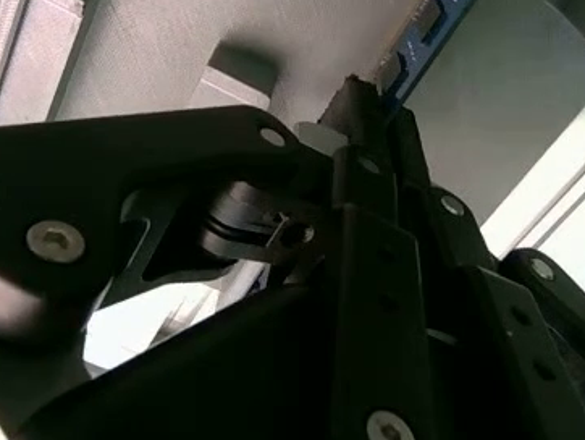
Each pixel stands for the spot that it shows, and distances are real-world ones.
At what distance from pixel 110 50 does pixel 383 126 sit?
0.071 m

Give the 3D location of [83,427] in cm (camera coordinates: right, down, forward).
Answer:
(-1.9, 1.9, 6.1)

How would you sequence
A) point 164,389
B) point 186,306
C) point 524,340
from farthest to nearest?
point 186,306
point 524,340
point 164,389

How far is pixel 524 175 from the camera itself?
0.173 meters

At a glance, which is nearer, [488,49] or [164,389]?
[164,389]

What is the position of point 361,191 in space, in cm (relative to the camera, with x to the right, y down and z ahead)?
(1.2, -0.5, 11.1)

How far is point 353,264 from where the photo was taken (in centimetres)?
8.9

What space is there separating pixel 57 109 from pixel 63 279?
107 millimetres

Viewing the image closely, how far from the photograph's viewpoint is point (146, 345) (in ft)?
0.756

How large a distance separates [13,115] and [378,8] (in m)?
0.095

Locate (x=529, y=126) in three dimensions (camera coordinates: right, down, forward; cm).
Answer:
(6.2, -2.4, 16.4)

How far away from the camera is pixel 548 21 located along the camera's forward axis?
0.482ft

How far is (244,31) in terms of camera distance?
0.153 meters

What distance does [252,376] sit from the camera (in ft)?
0.246

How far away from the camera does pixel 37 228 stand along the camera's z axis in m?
0.077

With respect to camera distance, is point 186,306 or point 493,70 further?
point 186,306

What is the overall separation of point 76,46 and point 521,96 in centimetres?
11.1

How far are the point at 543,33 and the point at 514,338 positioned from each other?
91 millimetres

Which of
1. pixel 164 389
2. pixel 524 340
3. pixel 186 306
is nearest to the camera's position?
pixel 164 389

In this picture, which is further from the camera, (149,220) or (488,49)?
(488,49)

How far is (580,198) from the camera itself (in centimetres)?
18.2

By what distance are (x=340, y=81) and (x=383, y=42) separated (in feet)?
0.048

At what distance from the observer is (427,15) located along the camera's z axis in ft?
0.447
